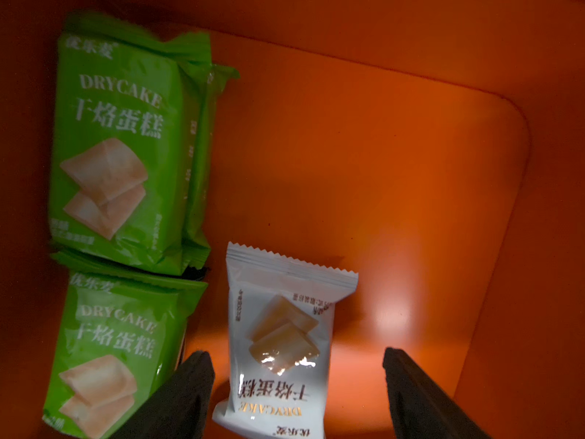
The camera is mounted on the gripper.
<question>I wonder if the point at (148, 329) is further away from the camera than the point at (374, 337).</question>
<answer>Nope.</answer>
<question>What depth does the camera see the point at (160, 223) at? (Unit: inches) Reply in plain English.</question>
<answer>In camera coordinates, the point at (160, 223) has a depth of 3 inches.</answer>
<question>How far is the point at (319, 111) from me, looking through this camera? (Unit: inches) Reply in plain English.</question>
<answer>From the look of it, the point at (319, 111) is 4 inches from the camera.</answer>
<question>How far away does the point at (474, 267) sit from the point where this was shot? (Unit: inches) Reply in plain English.</question>
<answer>In camera coordinates, the point at (474, 267) has a depth of 4 inches.</answer>
<question>Distance of the point at (4, 258) from the lens? (Unit: inches) Reply in plain English.</question>
<answer>The camera sees the point at (4, 258) at a depth of 3 inches.</answer>
